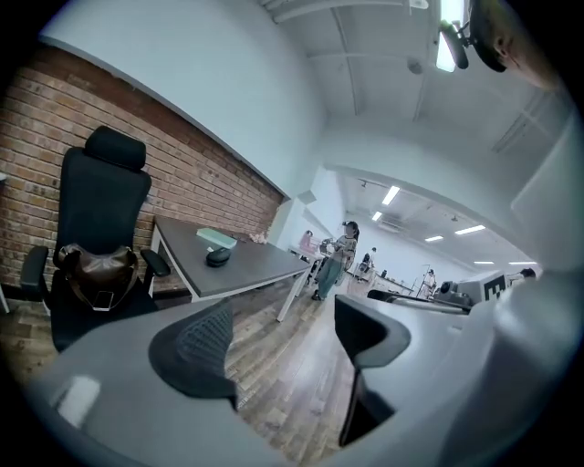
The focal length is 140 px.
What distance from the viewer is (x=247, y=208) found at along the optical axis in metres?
1.47

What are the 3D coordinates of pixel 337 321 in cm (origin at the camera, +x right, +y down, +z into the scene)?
(4.0, 7.5, 9.8)

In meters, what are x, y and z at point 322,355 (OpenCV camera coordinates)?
(0.326, 1.219, 1.052)

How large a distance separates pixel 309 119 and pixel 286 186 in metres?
1.02

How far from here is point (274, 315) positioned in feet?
4.86

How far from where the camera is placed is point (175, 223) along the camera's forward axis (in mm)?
777

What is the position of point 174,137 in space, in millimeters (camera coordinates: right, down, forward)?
(-741, -609, 632)

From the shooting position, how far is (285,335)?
1.21m

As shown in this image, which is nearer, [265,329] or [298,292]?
[265,329]

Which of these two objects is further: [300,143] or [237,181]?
[300,143]

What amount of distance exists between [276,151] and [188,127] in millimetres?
871

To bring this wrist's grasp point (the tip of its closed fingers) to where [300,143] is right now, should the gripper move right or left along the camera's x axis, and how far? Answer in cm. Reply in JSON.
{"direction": "right", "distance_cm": 14.3}

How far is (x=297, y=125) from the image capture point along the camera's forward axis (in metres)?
1.42

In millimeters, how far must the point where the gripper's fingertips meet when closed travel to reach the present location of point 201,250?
667

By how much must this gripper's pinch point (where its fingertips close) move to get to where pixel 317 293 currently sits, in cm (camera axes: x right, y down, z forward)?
(52.8, 114.7, 236.5)

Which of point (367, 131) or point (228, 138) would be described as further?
point (367, 131)

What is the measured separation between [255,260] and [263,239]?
1.972 feet

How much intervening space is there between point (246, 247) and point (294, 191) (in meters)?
1.19

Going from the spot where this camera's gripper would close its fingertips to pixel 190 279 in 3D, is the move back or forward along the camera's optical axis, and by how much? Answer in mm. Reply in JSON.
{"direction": "forward", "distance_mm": 266}

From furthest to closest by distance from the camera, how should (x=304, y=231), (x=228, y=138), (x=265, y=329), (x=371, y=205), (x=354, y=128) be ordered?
(x=371, y=205) → (x=304, y=231) → (x=354, y=128) → (x=265, y=329) → (x=228, y=138)

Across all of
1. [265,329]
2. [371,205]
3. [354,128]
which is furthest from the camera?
[371,205]

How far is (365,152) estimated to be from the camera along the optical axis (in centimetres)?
167.3

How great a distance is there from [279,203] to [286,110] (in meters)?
1.18

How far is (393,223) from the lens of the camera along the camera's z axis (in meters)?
5.17

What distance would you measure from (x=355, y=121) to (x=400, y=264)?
5.78 meters

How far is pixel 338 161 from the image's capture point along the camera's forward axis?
1.82m

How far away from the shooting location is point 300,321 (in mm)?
1535
